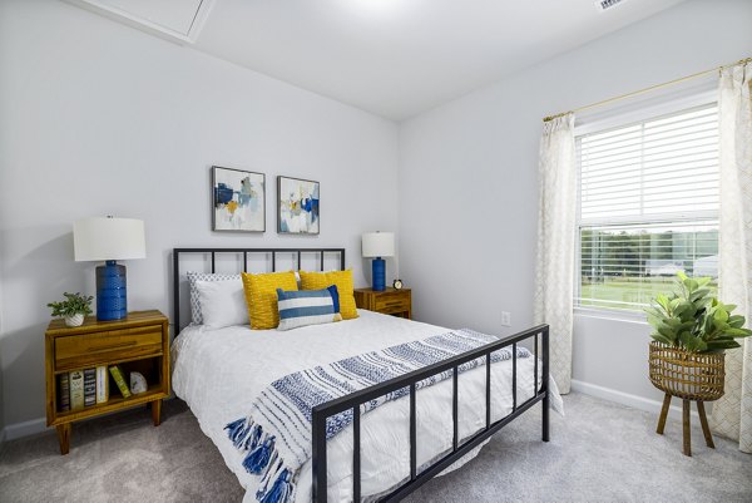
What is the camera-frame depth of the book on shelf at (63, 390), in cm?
201.8
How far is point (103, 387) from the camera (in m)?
2.119
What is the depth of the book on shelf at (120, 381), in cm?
219.5
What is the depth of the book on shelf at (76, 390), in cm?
203.5
